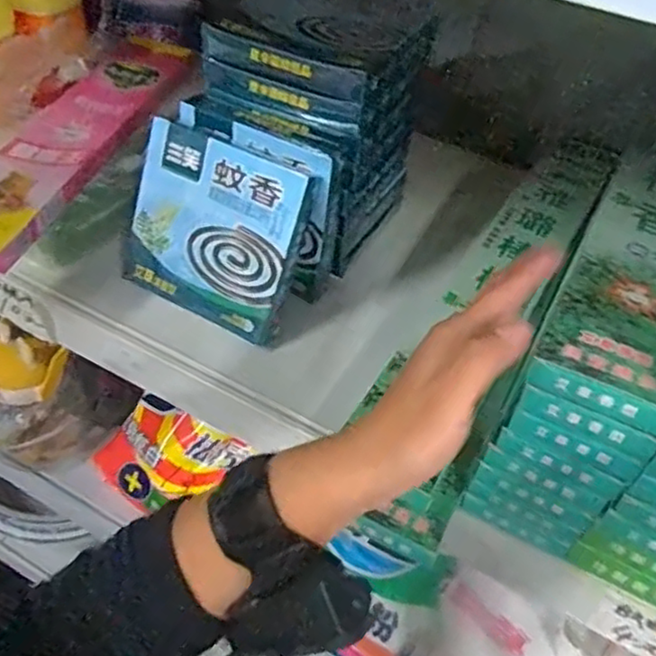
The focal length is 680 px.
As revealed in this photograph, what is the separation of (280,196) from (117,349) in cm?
17.7

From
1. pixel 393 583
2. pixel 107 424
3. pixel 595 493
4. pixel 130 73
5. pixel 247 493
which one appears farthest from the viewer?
pixel 107 424

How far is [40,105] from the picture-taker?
58.7 centimetres

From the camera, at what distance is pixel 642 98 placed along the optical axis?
0.66 metres

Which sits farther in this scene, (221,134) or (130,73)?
(130,73)

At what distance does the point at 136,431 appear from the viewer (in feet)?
2.49

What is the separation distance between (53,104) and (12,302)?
172mm

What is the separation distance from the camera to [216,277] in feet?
1.69

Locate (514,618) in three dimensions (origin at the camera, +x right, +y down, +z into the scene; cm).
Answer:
(14.3, 22.3, 51.9)

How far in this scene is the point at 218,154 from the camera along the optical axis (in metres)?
0.49

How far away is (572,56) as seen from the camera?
655mm

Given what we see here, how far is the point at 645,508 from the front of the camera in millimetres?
364

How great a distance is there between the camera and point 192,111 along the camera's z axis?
522mm

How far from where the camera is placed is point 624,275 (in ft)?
1.28

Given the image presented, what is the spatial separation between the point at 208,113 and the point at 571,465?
349 millimetres

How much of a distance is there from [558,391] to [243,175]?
269mm

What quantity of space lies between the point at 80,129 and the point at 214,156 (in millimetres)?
147

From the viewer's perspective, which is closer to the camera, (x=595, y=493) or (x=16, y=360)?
(x=595, y=493)

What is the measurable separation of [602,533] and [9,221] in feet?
1.41

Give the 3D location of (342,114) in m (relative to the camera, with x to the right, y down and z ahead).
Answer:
(0.011, -0.157, 0.496)

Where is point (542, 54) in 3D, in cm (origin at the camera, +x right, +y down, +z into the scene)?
(20.7, -26.4, 65.3)

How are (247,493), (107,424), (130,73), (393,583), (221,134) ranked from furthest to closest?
(107,424) > (393,583) > (130,73) > (221,134) > (247,493)

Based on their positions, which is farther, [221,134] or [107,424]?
[107,424]
